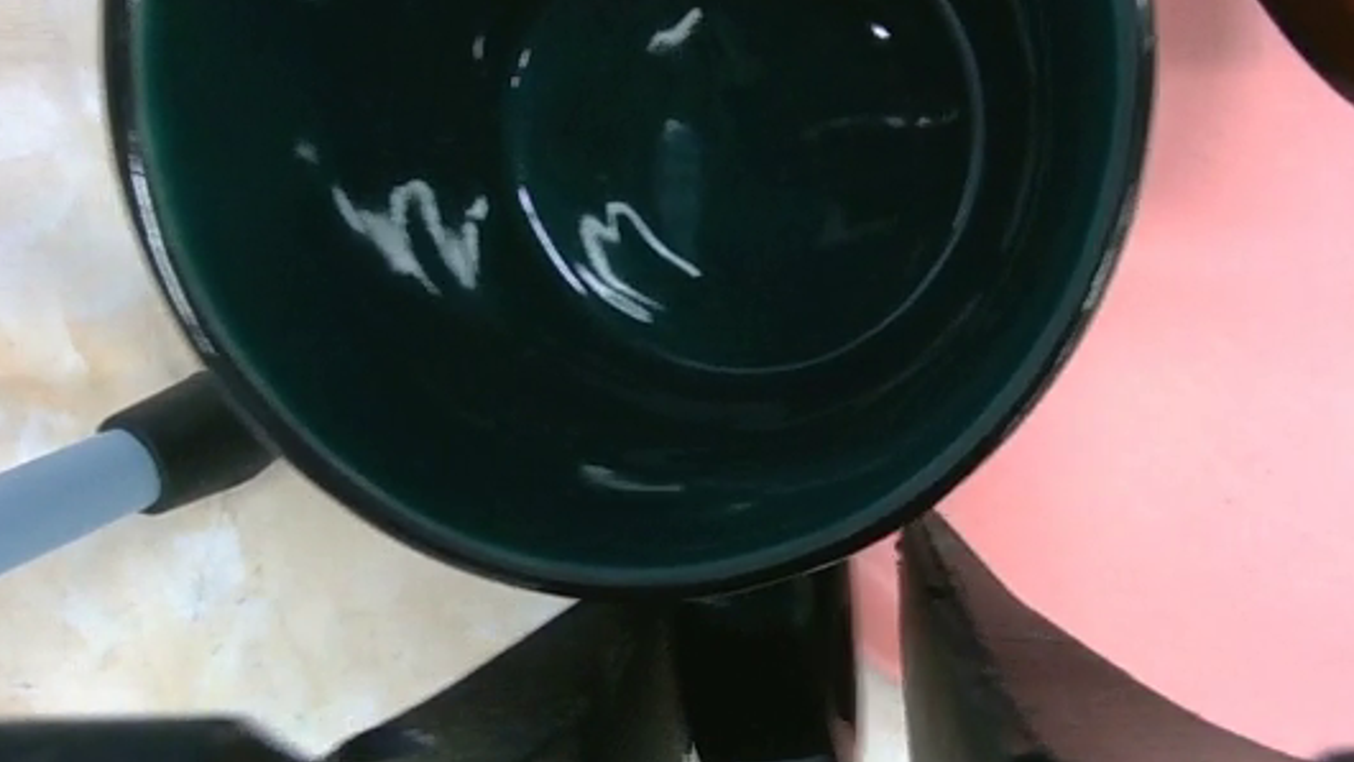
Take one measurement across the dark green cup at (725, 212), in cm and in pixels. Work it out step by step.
Physical size ~ 8.9 cm
Edges: (134, 212), (1130, 212)
Apparent size = 1130 - 134 = 996 px
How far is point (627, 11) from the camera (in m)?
0.152
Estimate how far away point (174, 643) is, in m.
0.205
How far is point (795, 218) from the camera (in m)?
0.158
